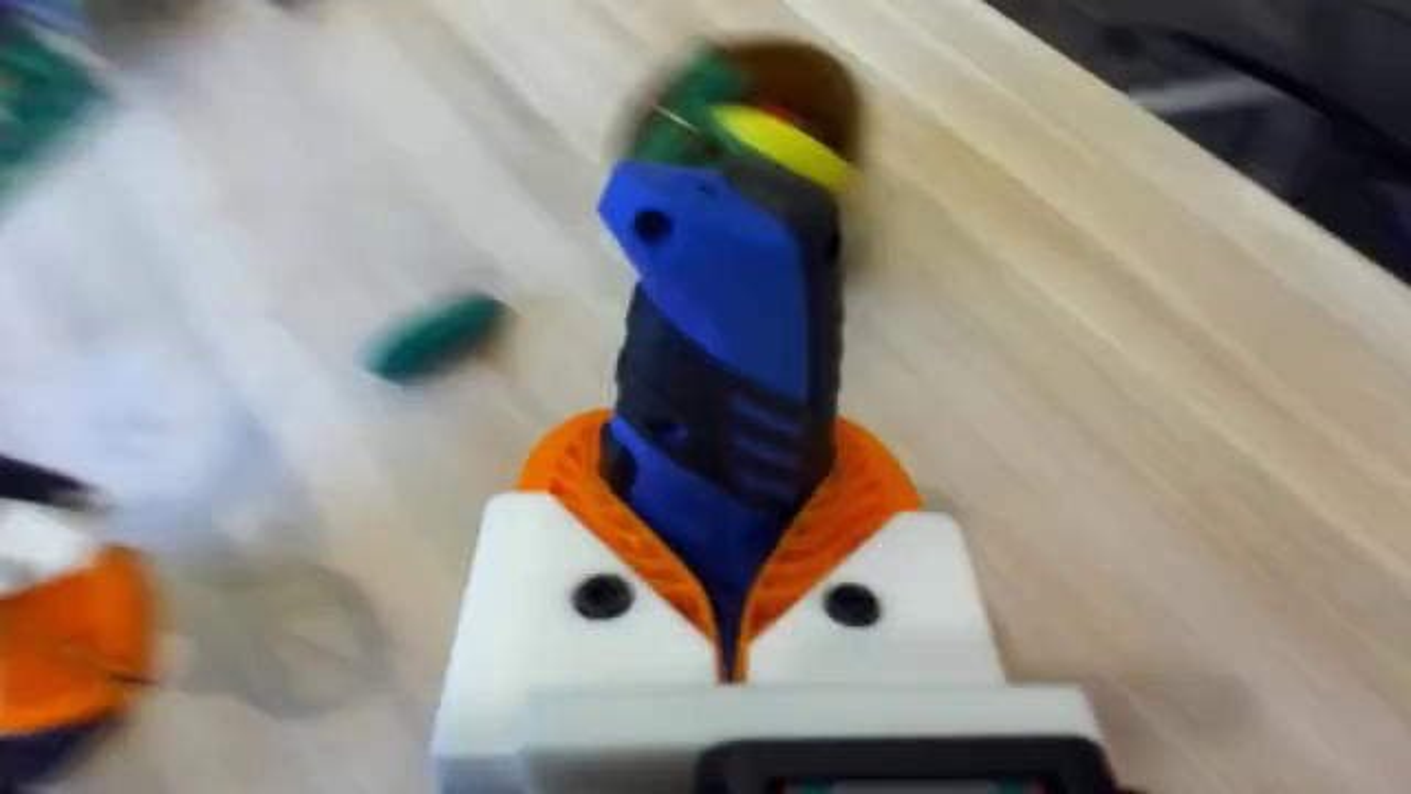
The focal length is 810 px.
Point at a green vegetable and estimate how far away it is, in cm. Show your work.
Pixel: (444, 331)
Opposite edges: (370, 369), (500, 304)
Size in pixels = √((500 − 370)² + (369 − 304)²) = 145 px
Physical size ≈ 9.1 cm
Distance from the camera = focal length × physical size ÷ size in pixels = 810 × 9.1 ÷ 145 = 50.8 cm
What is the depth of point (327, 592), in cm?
48.8
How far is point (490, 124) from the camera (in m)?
0.597
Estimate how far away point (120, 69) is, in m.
0.702
